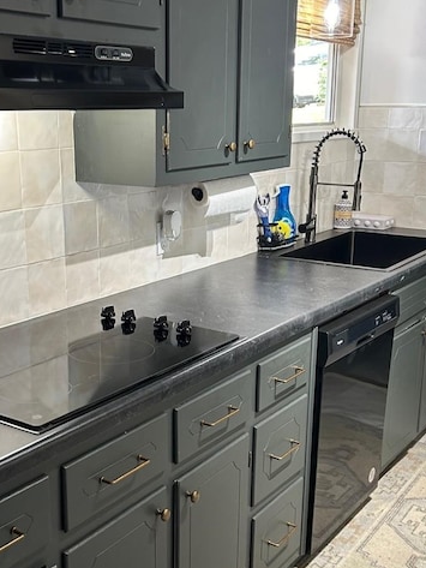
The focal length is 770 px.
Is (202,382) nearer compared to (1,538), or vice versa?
(1,538)

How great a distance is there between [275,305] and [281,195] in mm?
1052

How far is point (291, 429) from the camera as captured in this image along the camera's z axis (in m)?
2.43

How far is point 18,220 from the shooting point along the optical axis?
2169mm

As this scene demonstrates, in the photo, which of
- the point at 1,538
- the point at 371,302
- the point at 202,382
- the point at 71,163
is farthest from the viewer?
the point at 371,302

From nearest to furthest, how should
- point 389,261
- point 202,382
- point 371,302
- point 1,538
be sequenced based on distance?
point 1,538 → point 202,382 → point 371,302 → point 389,261

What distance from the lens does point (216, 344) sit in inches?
80.1

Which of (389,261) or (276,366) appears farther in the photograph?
(389,261)

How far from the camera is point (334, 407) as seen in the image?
8.66 feet

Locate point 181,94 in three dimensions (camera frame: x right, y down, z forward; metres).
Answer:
(-0.08, -0.48, 1.97)

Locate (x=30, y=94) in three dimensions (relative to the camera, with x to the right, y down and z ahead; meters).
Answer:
(-0.38, -0.39, 1.58)

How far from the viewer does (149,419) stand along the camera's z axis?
5.78 feet

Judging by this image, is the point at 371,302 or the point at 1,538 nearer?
the point at 1,538

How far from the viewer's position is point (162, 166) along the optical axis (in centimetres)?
225

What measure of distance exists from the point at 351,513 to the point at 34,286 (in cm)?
156

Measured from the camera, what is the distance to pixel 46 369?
6.03 feet

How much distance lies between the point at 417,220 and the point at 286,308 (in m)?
1.78

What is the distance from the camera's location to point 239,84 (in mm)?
2477

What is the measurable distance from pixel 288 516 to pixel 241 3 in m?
1.64

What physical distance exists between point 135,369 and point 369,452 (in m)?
1.45

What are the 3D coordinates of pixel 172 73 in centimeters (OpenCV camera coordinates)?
(-12, -59, 217)

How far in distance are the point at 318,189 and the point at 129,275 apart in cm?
151

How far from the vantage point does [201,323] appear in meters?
2.27
